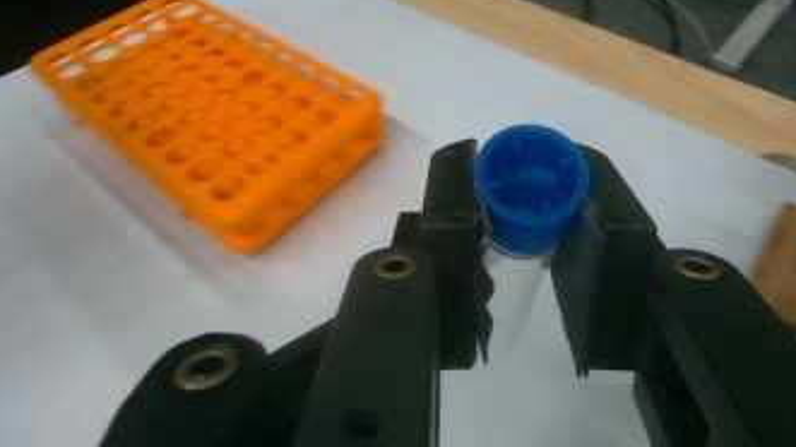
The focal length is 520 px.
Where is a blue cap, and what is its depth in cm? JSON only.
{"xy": [532, 164], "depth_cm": 8.8}
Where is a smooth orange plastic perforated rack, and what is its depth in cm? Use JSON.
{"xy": [246, 126], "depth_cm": 31.6}
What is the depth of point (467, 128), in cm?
37.5
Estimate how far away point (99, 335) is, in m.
0.280
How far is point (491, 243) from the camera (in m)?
0.092
